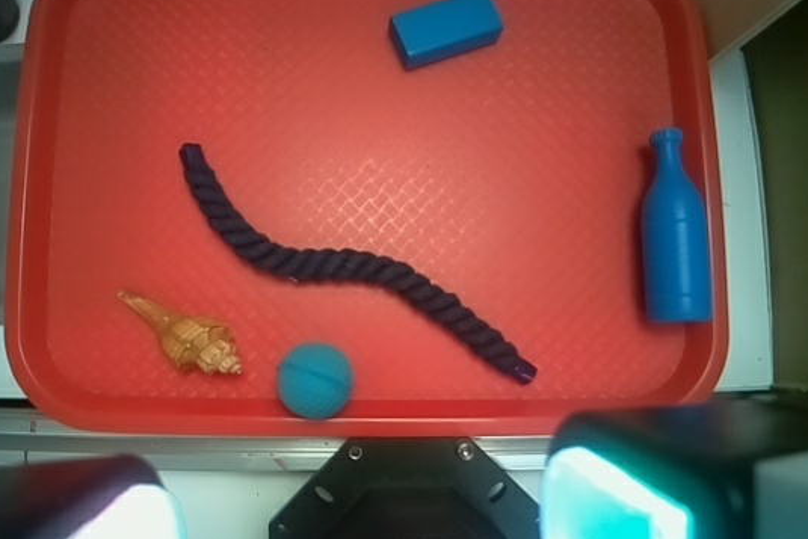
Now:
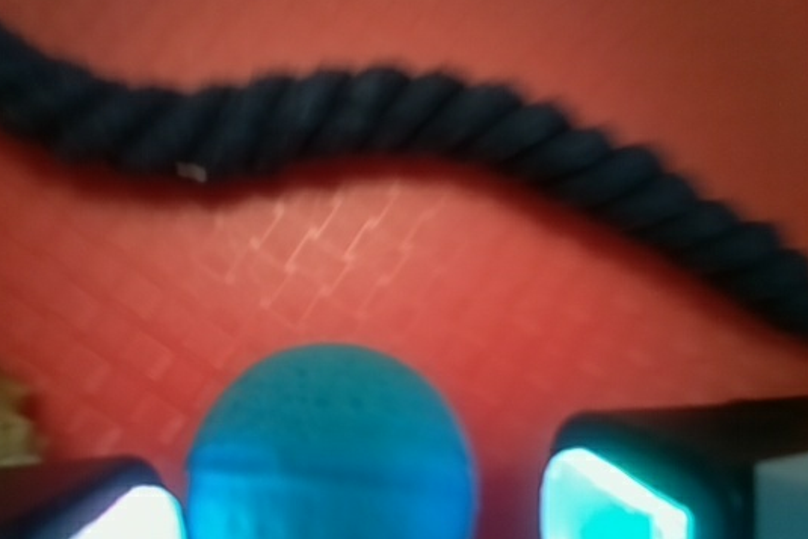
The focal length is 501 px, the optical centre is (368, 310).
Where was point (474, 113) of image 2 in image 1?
[391, 271]
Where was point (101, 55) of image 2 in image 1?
[269, 225]
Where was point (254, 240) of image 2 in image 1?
[308, 301]
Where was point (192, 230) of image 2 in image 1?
[290, 293]
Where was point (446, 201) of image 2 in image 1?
[377, 298]
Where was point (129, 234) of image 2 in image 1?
[269, 291]
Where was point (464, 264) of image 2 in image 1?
[378, 322]
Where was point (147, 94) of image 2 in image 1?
[283, 247]
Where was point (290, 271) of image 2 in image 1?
[318, 313]
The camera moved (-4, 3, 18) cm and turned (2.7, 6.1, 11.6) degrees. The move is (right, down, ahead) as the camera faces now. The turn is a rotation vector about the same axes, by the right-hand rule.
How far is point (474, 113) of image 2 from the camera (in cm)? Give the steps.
Same point in image 1: (391, 271)
Lens distortion: small
Without the rotation = (391, 271) rotated by (-2.7, -6.1, -11.6) degrees = (332, 296)
Parallax in y = 296 - 113 = 183 px
Pixels from centre = 296 - 310 = -14 px
Depth = (focal length * move down - pixels from centre * move ahead) / parallax = (501 * 3 - (-14) * 18) / 183 = (1503 - (-252)) / 183 = 1755 / 183 = 9.6 cm
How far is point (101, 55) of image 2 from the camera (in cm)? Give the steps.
Same point in image 1: (269, 225)
Lens distortion: too large to triangulate
Depth ~ 9.3 cm
